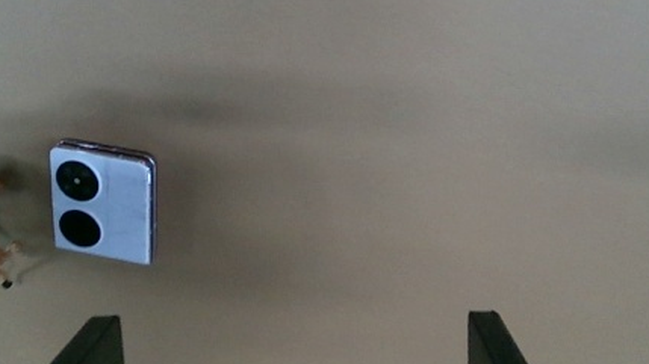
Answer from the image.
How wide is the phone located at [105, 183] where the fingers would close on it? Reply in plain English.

The physical width of the phone located at [105, 183] comes out to 7.6 cm.

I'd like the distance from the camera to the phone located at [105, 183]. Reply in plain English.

The phone located at [105, 183] sits 40.3 cm from the camera.

